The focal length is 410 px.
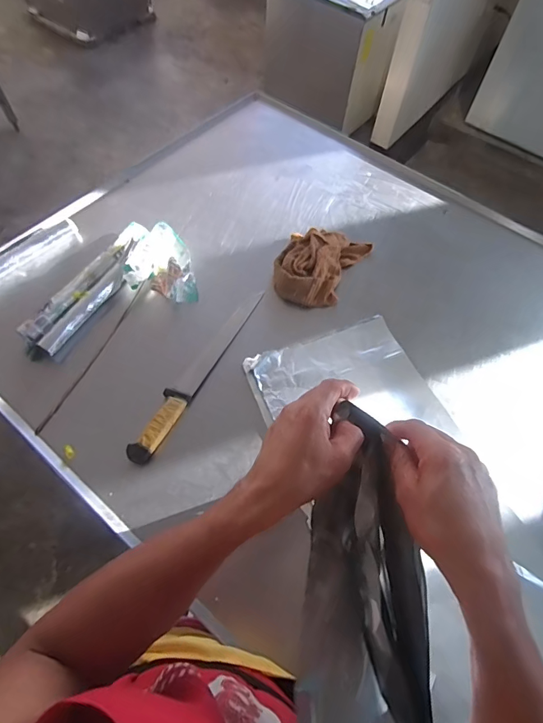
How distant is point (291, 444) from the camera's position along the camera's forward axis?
1.176 feet

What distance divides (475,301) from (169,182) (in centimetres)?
79.5

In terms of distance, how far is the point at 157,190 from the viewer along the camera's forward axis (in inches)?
40.21

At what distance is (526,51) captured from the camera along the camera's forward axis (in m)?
2.104

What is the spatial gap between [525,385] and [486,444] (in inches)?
6.47

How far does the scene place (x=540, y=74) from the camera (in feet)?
7.094

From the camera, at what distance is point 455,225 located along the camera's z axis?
3.290ft

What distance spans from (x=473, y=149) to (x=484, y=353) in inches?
79.98

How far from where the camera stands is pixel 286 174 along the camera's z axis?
1.068 m

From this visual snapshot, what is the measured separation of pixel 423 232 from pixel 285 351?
48.3cm

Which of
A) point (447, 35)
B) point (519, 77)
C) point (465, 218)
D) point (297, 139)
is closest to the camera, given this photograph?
point (465, 218)

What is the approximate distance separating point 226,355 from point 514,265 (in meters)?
0.700

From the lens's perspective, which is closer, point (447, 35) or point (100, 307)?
point (100, 307)

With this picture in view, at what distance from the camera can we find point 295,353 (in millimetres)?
805

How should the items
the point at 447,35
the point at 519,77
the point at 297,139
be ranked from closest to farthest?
the point at 297,139 → the point at 447,35 → the point at 519,77

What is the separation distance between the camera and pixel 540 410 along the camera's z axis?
77.0 centimetres

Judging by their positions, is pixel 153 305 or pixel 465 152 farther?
pixel 465 152

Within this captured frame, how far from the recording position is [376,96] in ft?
7.002

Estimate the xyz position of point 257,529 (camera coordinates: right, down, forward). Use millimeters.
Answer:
(-12, 142, 345)

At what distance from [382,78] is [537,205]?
40.04 inches

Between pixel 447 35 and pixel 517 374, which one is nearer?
pixel 517 374

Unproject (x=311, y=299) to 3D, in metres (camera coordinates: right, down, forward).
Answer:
(0.083, -0.131, 0.862)

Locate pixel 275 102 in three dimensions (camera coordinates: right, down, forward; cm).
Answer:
(1.2, -76.9, 121.2)
